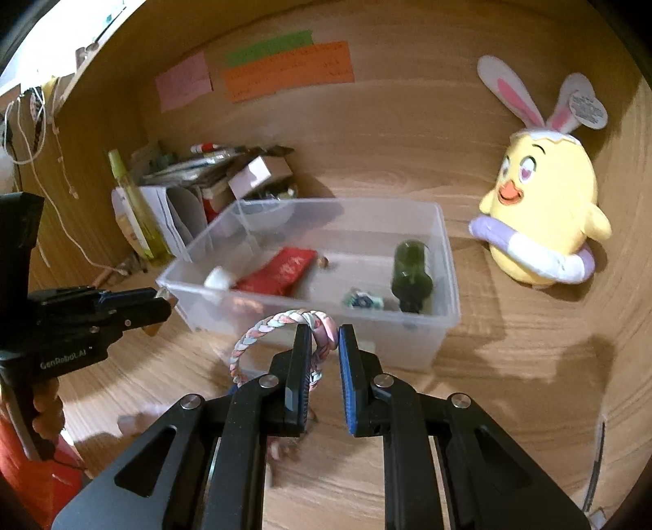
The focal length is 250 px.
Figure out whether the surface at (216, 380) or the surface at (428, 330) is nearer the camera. The surface at (428, 330).
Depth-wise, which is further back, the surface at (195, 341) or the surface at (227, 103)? The surface at (227, 103).
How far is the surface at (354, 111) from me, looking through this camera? 295 millimeters.
